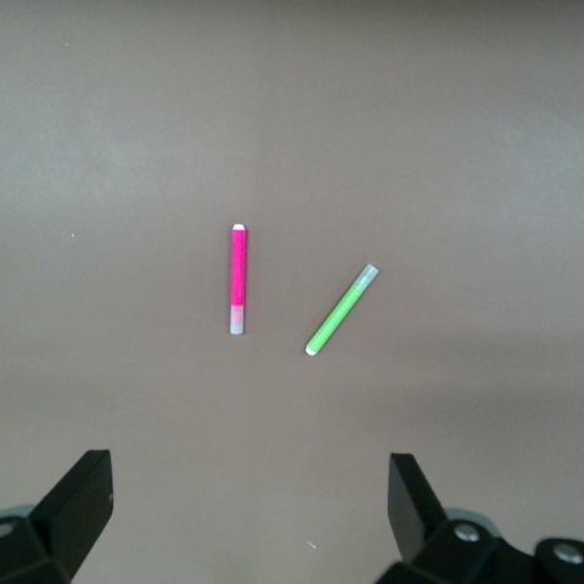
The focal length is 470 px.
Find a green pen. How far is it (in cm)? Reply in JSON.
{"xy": [360, 285], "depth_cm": 57.2}
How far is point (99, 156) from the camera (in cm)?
56.3
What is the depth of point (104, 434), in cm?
61.7
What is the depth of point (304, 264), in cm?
57.8
